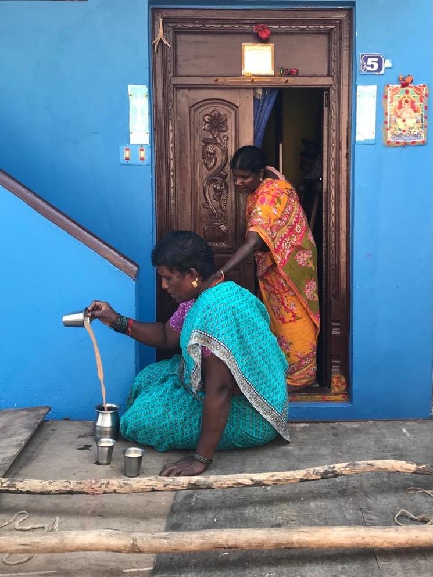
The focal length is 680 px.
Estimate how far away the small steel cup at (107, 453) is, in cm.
327.7
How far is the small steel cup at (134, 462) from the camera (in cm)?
312.1
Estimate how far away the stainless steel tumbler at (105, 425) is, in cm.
351.6
